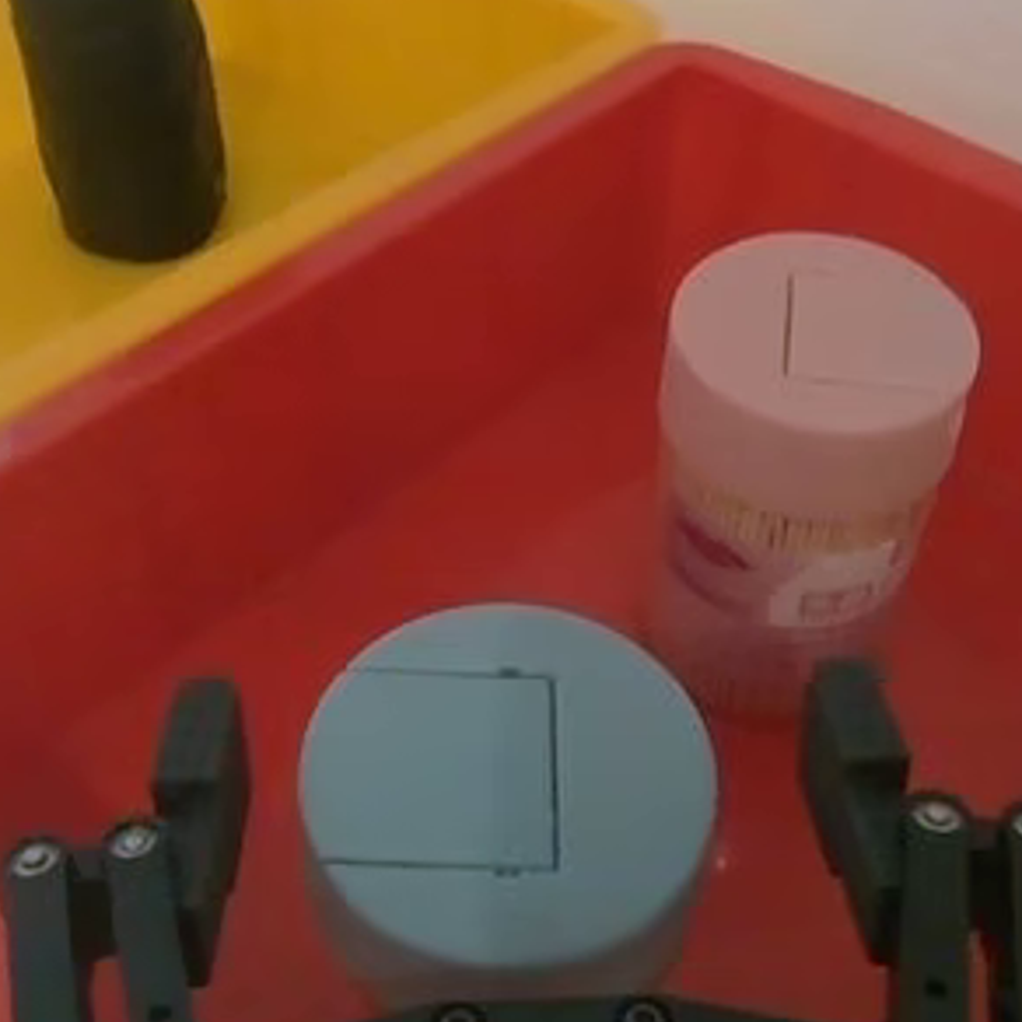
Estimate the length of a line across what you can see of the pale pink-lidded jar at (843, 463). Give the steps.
Physical span ≈ 4.6 cm
Endpoints: (659, 463), (950, 463)
Span in pixels = 950 − 659 = 291 px
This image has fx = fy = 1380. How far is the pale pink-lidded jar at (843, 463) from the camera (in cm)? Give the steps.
Distance from the camera = focal length × physical span / span in pixels = 1380 × 4.6 / 291 = 21.8 cm
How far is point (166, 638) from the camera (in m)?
0.271
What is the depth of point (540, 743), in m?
0.167
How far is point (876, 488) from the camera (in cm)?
21.4
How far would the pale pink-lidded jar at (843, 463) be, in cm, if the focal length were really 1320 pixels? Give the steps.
Distance from the camera = focal length × physical span / span in pixels = 1320 × 4.6 / 291 = 20.9 cm
